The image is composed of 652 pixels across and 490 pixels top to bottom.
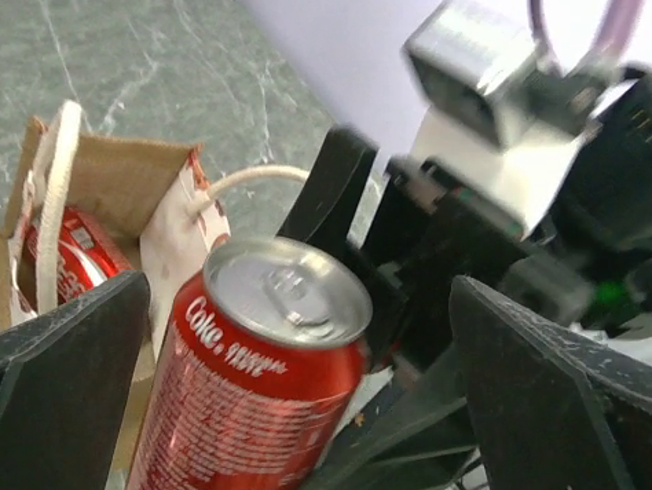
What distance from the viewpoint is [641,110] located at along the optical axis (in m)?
0.213

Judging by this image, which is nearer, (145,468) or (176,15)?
(145,468)

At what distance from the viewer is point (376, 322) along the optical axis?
0.235m

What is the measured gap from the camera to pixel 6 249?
0.465 m

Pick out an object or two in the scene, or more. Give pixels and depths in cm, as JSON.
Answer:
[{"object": "canvas bag", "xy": [127, 179], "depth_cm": 45.0}]

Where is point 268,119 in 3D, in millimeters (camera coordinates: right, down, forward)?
(-83, -184, 776)

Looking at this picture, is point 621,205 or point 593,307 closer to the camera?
point 621,205

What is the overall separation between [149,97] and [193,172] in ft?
0.934

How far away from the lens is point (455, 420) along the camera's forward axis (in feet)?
0.661

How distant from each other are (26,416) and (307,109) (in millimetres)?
799

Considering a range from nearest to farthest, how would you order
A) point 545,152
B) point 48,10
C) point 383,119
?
point 545,152, point 48,10, point 383,119

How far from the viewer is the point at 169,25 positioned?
0.769 meters

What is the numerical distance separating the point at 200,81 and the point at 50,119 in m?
0.229

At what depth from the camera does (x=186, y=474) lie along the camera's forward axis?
0.164 m

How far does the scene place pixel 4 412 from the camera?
0.074m

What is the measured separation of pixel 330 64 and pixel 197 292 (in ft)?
2.654

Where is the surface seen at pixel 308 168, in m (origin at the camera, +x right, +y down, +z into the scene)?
(-0.025, -0.109, 0.762)

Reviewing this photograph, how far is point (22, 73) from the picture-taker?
57.8 cm
